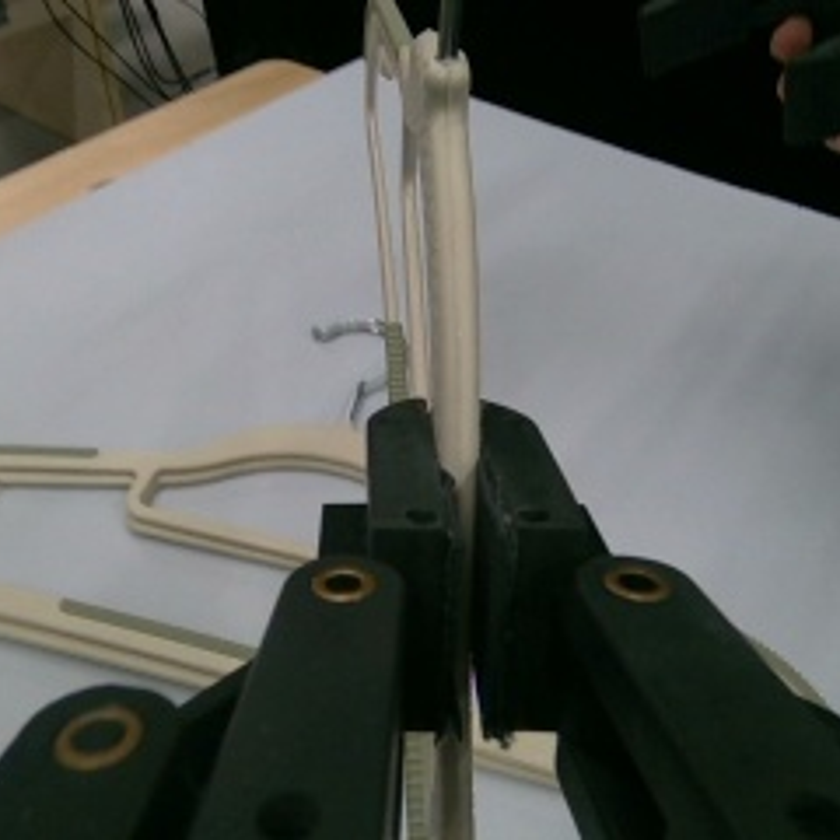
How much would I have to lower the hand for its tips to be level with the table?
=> ~177 mm.
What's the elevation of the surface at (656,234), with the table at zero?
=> ~0 mm.
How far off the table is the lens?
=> ~263 mm.
